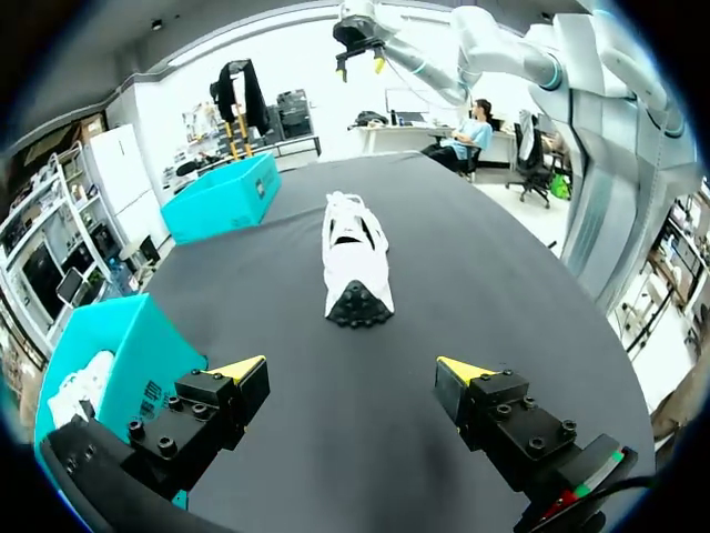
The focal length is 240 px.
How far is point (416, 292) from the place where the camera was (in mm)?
338

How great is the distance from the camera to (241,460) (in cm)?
16.9

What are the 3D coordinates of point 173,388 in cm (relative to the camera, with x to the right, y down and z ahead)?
(-20.9, 13.4, 18.8)

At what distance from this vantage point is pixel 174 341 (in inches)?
8.52

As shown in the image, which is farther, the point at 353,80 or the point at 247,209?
the point at 353,80

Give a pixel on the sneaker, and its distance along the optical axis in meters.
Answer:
(355,261), 0.268 meters

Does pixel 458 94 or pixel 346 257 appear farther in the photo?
pixel 458 94

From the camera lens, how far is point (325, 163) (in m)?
1.01

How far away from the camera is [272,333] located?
0.31 meters

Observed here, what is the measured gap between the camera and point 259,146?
7.904 ft

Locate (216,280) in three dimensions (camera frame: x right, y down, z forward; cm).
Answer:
(-27.5, 1.6, 41.6)

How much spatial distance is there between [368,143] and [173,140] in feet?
9.99

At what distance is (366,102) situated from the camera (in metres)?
2.54

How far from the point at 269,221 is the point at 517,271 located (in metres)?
0.59

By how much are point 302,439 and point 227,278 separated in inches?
13.23

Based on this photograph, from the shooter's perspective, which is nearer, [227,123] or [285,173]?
[285,173]

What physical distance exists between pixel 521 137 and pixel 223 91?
3326mm

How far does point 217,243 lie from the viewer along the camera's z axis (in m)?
0.53
